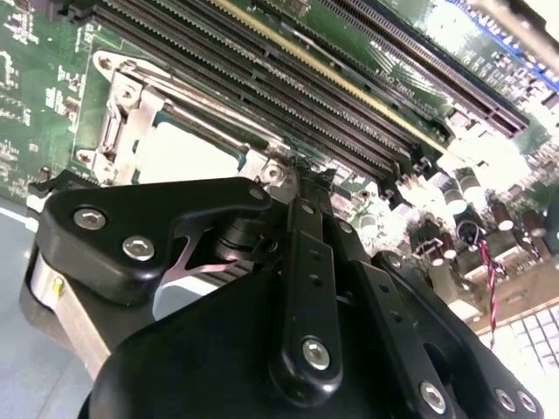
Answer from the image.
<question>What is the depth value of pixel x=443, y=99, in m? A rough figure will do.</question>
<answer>0.13 metres</answer>
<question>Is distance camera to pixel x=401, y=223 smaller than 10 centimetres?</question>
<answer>No</answer>
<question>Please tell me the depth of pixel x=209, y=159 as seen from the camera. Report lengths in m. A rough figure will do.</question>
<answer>0.15 metres</answer>
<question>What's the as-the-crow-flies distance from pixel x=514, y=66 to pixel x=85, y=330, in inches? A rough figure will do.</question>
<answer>6 inches</answer>
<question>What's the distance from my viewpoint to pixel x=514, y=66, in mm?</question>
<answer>120 millimetres</answer>
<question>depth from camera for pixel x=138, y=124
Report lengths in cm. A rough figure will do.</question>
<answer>15 centimetres</answer>
